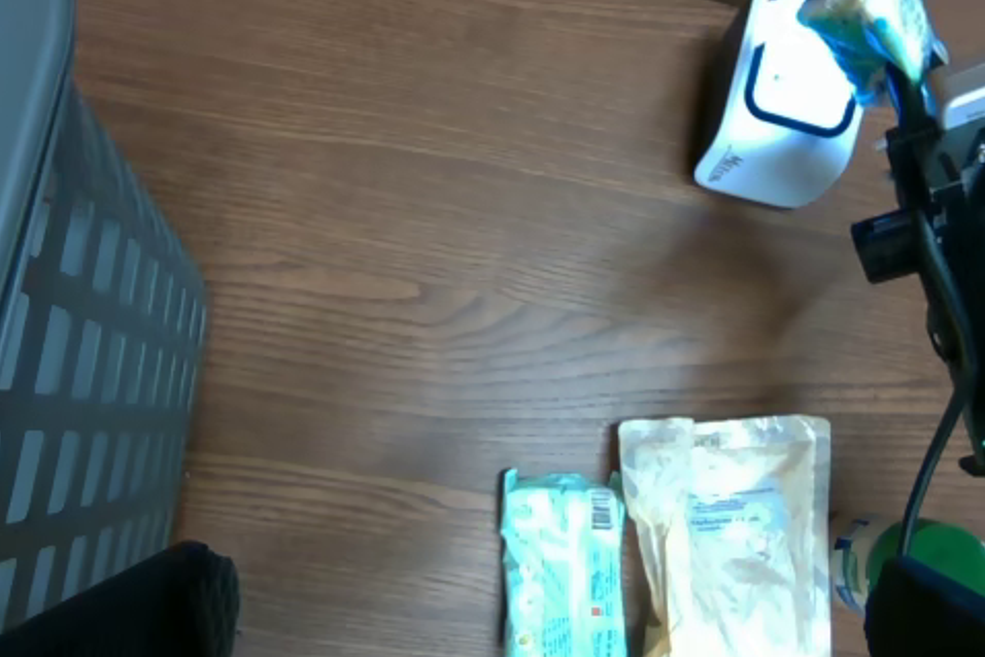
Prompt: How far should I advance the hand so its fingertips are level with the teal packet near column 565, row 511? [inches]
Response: ~9.7 in

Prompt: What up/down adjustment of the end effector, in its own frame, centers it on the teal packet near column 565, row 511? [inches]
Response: 7.6 in down

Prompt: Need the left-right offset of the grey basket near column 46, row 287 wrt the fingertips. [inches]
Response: 5.4 in left

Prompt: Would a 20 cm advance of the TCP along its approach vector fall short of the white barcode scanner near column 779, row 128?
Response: Yes

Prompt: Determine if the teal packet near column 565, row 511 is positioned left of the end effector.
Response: No

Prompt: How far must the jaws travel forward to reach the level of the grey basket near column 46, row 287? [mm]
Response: ~101 mm

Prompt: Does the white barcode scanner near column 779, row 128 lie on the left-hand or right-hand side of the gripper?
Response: Right

